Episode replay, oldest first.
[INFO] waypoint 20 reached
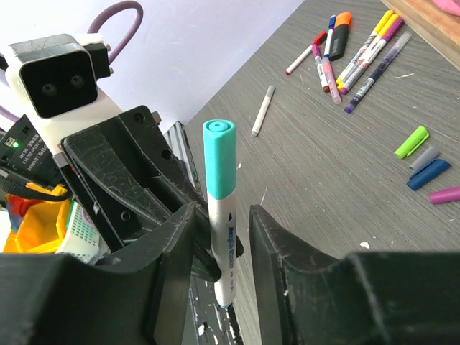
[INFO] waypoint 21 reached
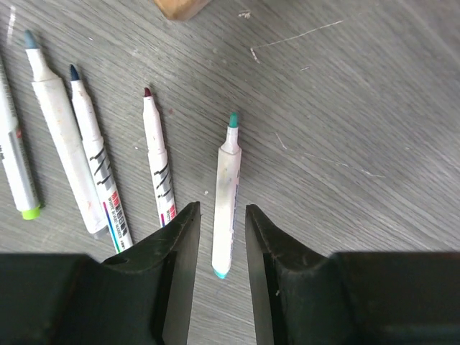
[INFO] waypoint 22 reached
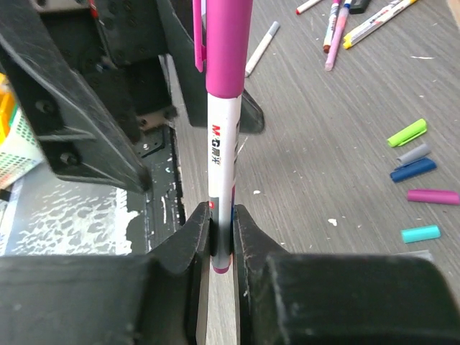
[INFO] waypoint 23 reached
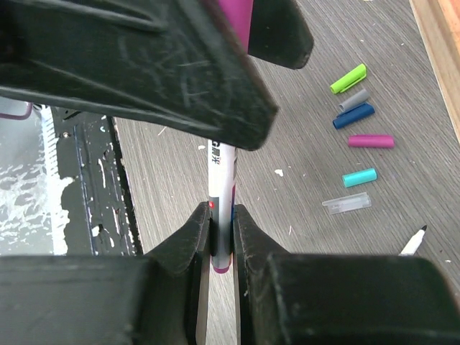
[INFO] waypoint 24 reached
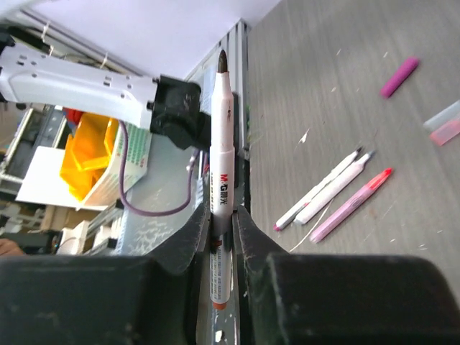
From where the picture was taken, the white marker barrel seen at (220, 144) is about 11.9 centimetres away.
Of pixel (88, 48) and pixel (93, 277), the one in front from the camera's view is pixel (93, 277).
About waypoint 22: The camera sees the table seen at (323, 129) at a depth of 37.4 centimetres.
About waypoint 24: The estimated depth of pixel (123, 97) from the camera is 39.0 centimetres.
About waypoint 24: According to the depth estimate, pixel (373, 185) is 26.5 centimetres from the camera.
